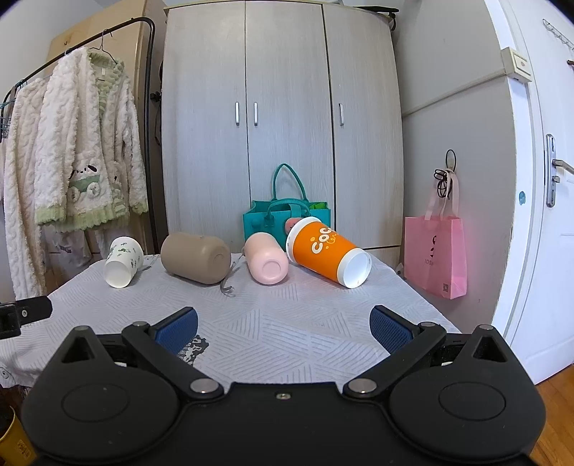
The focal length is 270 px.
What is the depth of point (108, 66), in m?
0.661
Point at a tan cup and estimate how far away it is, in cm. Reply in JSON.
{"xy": [196, 258], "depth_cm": 37.5}
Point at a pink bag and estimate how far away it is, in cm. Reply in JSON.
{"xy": [436, 256], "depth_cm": 80.1}
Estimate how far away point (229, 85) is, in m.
0.905
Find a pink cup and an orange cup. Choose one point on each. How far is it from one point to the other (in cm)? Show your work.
Pink cup: at (266, 262), depth ≈ 38.3 cm
Orange cup: at (327, 253), depth ≈ 38.8 cm
Difference in the image plane ≈ 9.0 cm
Depth difference = 38.8 − 38.3 = 0.5 cm
Total distance = √(difference in the image plane² + depth difference²) = √(9.0² + 0.5²) = 9.0 cm
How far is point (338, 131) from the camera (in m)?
1.014
